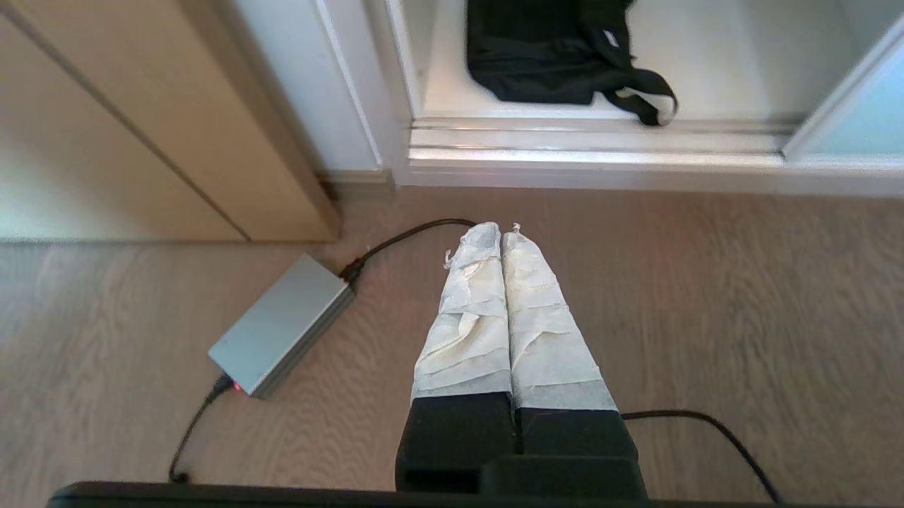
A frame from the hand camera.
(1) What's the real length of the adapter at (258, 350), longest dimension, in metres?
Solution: About 0.217 metres
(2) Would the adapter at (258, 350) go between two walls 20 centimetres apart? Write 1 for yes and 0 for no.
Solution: 1
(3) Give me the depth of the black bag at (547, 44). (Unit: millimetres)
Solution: About 762 millimetres
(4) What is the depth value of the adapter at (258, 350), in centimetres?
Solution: About 70.0 centimetres
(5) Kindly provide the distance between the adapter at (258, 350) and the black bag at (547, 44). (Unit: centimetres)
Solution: About 67.9 centimetres
